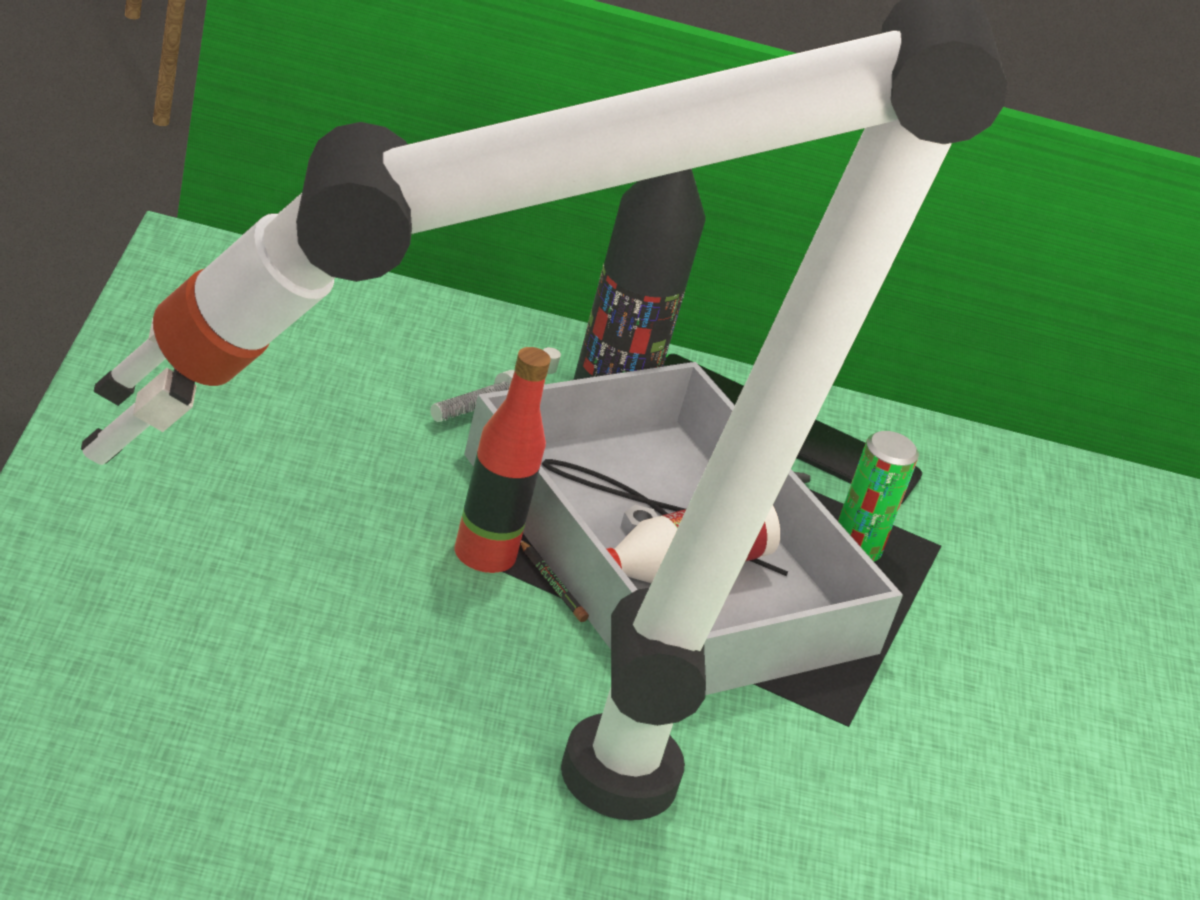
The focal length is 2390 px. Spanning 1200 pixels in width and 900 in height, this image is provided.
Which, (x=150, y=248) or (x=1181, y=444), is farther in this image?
(x=1181, y=444)

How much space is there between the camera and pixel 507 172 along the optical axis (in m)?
1.64

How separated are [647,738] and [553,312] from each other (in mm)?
1003

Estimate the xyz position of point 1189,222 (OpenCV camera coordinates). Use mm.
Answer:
(678, -262, 2743)

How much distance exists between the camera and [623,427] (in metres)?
2.48

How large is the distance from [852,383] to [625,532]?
0.66m

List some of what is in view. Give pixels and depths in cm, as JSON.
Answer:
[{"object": "bottle", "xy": [505, 471], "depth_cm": 218.4}]

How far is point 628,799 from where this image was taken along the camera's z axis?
6.607 feet

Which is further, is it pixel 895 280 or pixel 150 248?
pixel 895 280

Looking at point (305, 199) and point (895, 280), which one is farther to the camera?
point (895, 280)

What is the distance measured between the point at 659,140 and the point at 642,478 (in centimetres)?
82.2

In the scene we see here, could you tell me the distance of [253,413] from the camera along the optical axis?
2375 mm

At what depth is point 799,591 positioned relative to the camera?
233.4 cm

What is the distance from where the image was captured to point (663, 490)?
2.42 metres

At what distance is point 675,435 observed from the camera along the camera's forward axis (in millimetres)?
2499

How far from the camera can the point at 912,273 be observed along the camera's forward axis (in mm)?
2823

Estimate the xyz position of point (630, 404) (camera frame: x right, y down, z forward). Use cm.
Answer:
(3.2, -4.7, 246.5)

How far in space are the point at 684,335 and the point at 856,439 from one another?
409 mm
